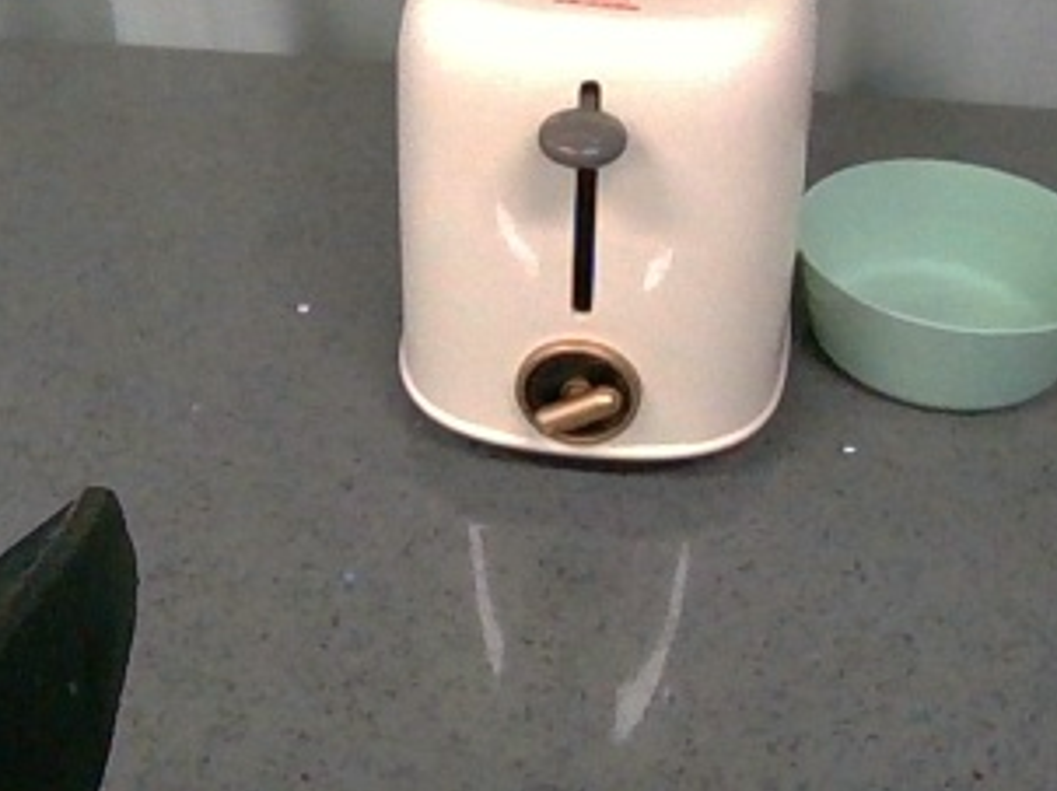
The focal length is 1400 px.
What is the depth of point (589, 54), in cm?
37.9
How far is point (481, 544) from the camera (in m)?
0.442
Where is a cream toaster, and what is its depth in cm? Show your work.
Location: (603, 120)
Edges: (400, 143), (803, 143)
Size in the image = 803 - 400 = 403 px
Actual size ≈ 11.8 cm
Depth = focal length · actual size / size in the image = 1400 · 11.8 / 403 = 41.0 cm
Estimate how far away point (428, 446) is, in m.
0.481
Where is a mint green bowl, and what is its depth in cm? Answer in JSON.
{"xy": [960, 285], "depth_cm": 56.5}
